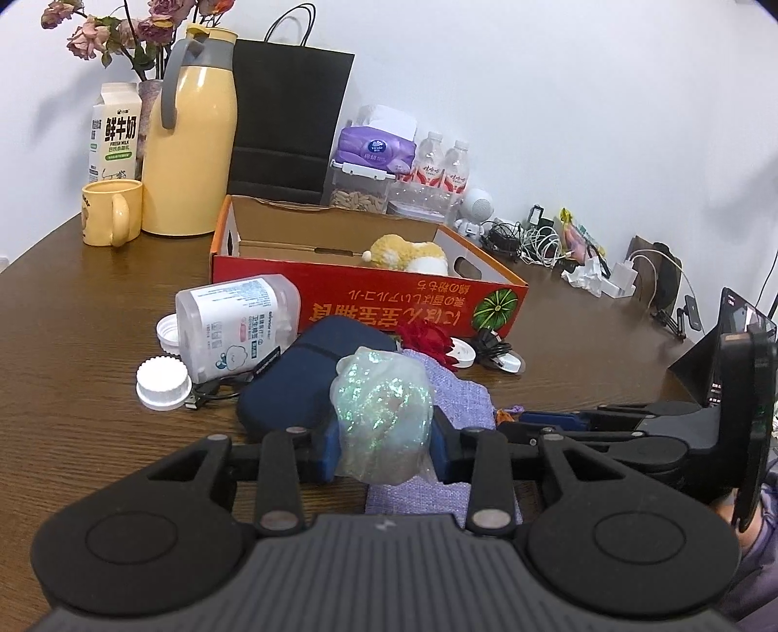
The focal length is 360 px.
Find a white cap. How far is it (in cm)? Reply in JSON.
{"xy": [163, 387], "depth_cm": 20.2}
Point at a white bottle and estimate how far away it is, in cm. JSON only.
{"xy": [455, 165], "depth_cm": 73.4}
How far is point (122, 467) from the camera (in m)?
0.16
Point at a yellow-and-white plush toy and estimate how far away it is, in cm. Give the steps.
Pixel: (393, 253)
Opposite edges: (370, 248), (446, 259)
Apparent size = √((446 - 370)² + (259 - 248)²) = 77 px
Real size ≈ 10.0 cm
Distance = focal length · real size / apparent size = 360 · 10.0 / 77 = 46.8 cm
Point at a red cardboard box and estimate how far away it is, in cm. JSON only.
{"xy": [317, 246], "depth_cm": 51.6}
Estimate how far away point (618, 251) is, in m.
1.07
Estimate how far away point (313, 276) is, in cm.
29.2
